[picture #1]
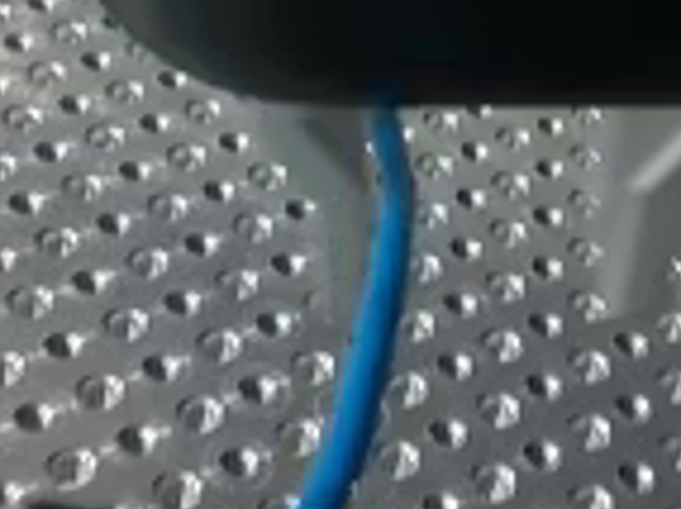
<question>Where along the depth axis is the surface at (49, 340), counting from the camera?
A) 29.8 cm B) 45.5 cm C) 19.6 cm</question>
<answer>A</answer>
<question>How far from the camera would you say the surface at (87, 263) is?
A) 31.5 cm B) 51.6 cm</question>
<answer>A</answer>
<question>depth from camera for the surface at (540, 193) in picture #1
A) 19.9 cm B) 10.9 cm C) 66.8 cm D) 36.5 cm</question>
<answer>D</answer>
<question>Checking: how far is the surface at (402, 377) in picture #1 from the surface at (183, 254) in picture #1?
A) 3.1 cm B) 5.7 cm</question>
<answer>B</answer>
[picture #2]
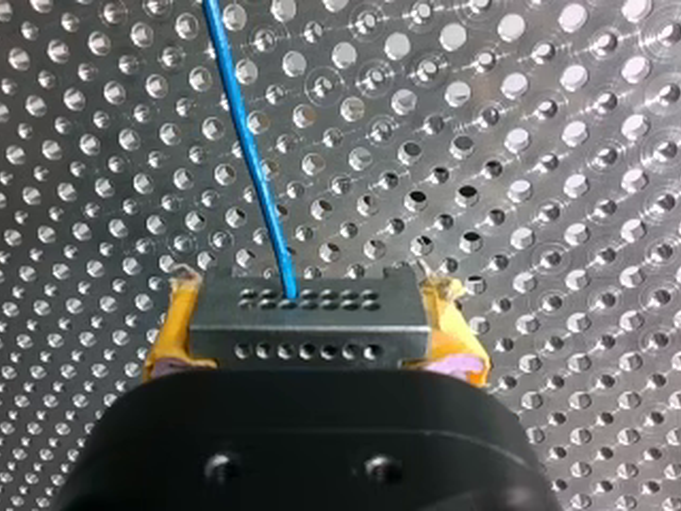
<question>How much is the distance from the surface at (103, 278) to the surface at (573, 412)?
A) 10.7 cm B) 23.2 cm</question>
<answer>B</answer>
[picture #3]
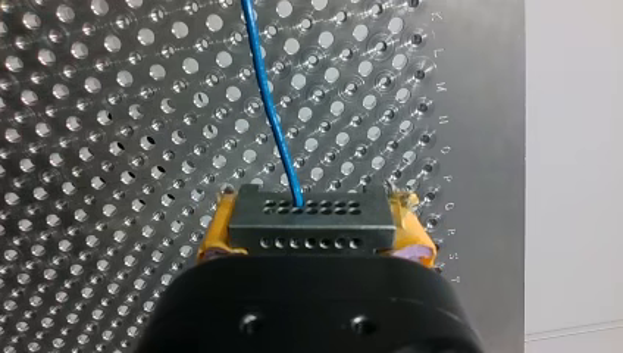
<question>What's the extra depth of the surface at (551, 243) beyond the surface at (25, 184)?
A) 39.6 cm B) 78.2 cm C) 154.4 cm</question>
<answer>B</answer>
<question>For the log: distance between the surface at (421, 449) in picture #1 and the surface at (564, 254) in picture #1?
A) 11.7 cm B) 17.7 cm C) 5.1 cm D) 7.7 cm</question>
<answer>D</answer>
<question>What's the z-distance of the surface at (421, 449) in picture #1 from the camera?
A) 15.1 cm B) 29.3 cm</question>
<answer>B</answer>
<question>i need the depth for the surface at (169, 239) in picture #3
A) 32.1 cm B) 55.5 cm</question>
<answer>A</answer>
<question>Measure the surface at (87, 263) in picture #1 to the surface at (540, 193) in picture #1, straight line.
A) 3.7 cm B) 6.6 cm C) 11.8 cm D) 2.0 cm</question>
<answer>C</answer>
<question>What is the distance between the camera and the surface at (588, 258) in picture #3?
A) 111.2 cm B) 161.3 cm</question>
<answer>A</answer>
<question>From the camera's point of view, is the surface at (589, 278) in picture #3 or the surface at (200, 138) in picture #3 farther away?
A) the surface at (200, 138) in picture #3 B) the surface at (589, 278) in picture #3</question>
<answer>B</answer>
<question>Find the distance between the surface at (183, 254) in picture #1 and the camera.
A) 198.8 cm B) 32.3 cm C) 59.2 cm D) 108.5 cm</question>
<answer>B</answer>
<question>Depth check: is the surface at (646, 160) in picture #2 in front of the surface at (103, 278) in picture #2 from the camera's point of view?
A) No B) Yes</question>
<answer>B</answer>
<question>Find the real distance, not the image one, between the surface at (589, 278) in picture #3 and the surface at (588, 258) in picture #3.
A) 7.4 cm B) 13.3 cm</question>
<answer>A</answer>
